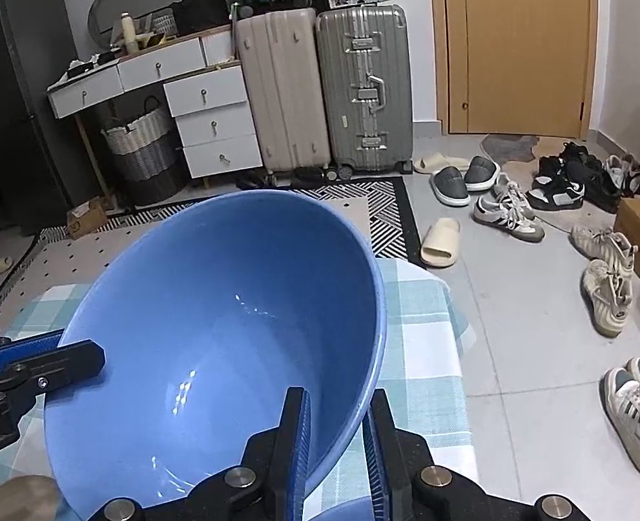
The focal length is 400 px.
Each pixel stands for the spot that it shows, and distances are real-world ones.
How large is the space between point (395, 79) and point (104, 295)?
58.45 inches

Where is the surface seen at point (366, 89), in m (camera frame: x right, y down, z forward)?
(0.176, -0.676, 1.451)

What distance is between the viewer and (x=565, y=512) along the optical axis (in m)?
0.06

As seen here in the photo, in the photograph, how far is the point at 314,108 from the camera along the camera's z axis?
1534 mm

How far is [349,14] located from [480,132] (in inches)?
43.50

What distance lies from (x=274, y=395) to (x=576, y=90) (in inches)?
95.01

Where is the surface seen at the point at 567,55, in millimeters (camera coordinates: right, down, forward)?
(1337, -1178, 1657)

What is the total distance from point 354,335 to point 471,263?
1.10 meters

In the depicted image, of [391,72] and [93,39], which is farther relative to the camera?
[93,39]

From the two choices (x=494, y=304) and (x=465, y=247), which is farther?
(x=465, y=247)

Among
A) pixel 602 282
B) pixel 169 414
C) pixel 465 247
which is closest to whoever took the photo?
pixel 169 414

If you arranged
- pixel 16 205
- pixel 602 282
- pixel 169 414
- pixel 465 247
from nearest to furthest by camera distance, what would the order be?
pixel 169 414, pixel 602 282, pixel 465 247, pixel 16 205

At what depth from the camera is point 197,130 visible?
1.62m

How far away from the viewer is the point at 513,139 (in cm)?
194.6

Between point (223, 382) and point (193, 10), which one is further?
point (193, 10)

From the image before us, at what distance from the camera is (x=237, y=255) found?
215mm

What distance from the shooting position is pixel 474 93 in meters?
1.89

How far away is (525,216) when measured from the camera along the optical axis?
1269 mm

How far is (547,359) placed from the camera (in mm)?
846

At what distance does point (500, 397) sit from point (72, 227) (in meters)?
1.92

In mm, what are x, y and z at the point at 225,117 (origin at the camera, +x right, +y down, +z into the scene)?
(-404, -615, 1581)

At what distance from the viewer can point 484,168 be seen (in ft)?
4.91

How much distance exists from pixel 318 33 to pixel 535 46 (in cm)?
121.2
